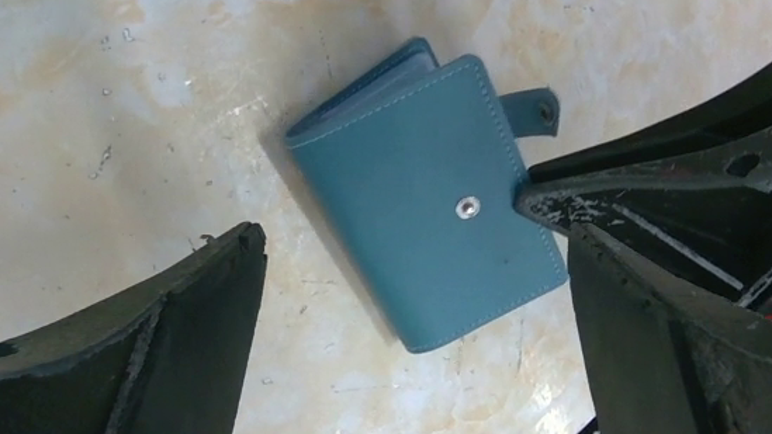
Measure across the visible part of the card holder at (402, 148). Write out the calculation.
Actual span ≈ 11.0 cm
Edge pixels: (386, 59), (521, 303)
Span in pixels = √((521 − 386)² + (303 − 59)²) = 279 px
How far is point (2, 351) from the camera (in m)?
0.074
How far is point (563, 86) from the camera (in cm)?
31.2
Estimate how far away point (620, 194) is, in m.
0.199
